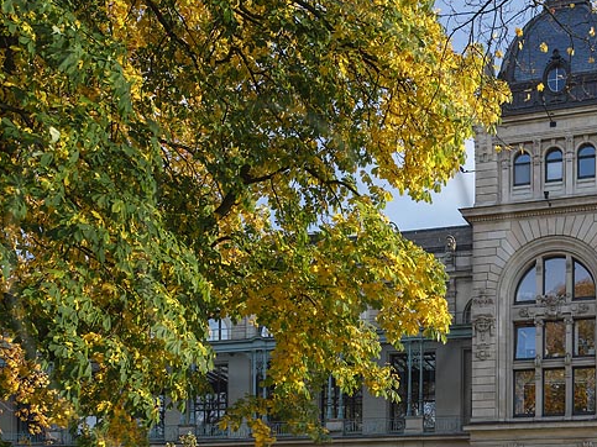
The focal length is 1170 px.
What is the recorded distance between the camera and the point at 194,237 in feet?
46.6

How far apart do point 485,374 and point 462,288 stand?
6.06 meters

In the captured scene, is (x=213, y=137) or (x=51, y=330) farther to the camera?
(x=213, y=137)

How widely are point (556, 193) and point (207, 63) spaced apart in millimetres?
39409

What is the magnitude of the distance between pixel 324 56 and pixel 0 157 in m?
4.54

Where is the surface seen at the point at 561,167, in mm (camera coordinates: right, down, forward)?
(11521, -2457, 52158)

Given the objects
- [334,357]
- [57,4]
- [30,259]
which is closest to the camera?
[57,4]

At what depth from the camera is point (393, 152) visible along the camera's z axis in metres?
15.3

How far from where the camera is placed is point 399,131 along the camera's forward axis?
14.8m

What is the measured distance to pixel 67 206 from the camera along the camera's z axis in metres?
10.7

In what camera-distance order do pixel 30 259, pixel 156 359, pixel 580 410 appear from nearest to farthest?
pixel 156 359 → pixel 30 259 → pixel 580 410

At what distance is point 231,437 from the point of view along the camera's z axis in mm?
58105

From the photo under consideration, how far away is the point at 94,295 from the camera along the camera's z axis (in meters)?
13.1

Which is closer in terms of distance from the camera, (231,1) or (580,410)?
(231,1)

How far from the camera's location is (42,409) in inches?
765

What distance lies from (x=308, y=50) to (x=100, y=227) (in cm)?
378

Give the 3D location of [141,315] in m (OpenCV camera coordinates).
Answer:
(-1.57, 0.92, 11.65)

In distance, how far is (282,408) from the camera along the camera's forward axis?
16.6m

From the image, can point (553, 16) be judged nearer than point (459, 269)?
Yes

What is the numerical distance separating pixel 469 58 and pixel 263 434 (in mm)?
6544

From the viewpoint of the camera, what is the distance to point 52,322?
11.0 m

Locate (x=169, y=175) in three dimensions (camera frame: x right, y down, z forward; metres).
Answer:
(-1.61, -0.60, 14.62)

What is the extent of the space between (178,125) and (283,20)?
7.86 feet
